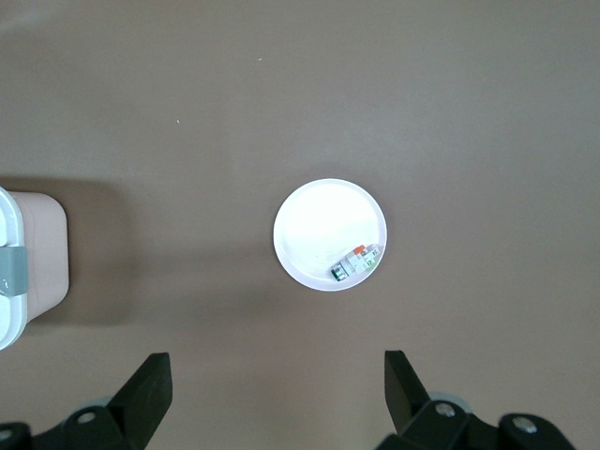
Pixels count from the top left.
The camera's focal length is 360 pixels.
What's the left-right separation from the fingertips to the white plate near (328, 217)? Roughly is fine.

6cm right

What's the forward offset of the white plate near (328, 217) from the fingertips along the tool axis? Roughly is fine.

44cm

